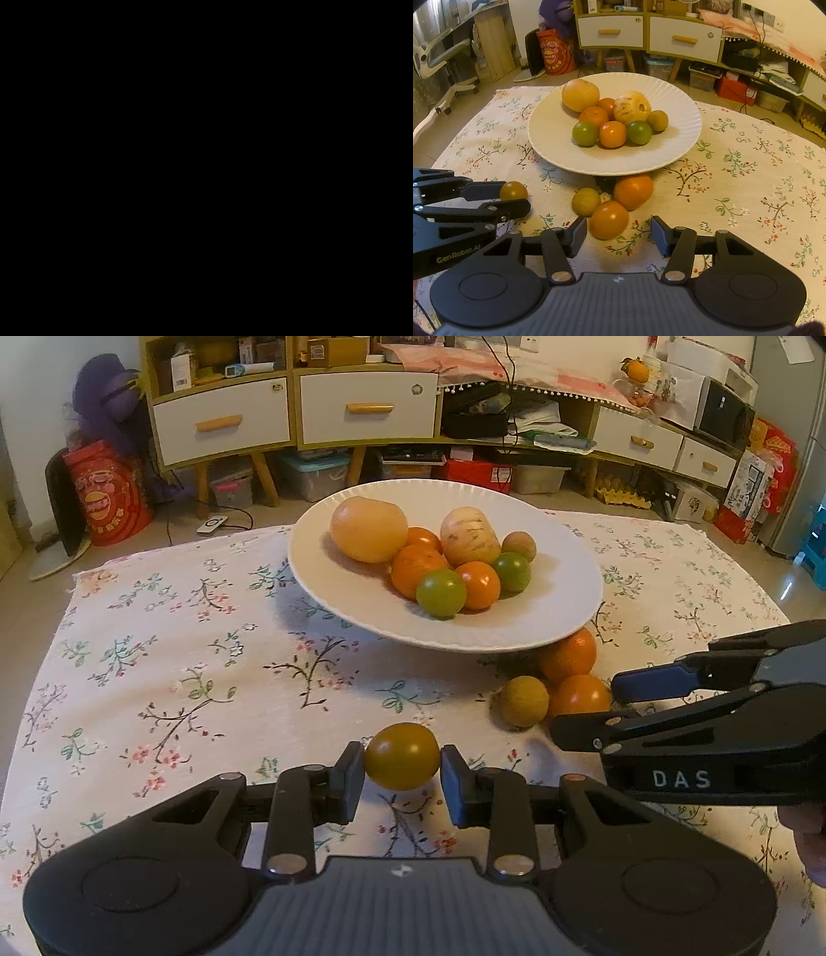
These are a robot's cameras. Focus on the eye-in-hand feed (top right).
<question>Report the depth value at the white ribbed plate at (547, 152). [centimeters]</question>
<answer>The camera is 18.1 cm from the white ribbed plate at (547, 152).</answer>
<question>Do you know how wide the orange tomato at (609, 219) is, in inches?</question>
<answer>The orange tomato at (609, 219): about 1.2 in.</answer>
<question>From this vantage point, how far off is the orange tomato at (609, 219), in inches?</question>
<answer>The orange tomato at (609, 219) sits about 6.0 in away.</answer>
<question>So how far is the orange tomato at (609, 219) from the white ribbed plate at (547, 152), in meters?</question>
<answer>0.090 m or so.</answer>
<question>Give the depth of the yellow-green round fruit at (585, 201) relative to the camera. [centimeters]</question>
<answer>Roughly 17.1 cm from the viewpoint.</answer>
